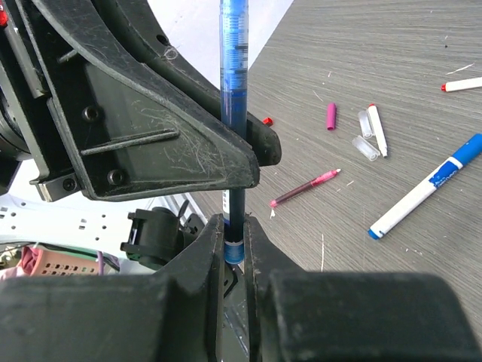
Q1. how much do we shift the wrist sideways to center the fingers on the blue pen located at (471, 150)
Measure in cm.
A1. Close to 22.9 cm to the right.

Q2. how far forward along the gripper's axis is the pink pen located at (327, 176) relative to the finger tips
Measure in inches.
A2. 7.2 in from the fingertips.

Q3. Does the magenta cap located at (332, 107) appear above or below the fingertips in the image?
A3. In the image, the magenta cap located at (332, 107) is above the fingertips.

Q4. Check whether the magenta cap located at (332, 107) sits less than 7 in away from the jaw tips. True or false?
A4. false

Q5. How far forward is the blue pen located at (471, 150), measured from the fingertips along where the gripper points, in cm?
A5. Roughly 12.5 cm ahead of the tips.

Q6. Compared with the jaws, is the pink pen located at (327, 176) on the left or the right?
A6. right

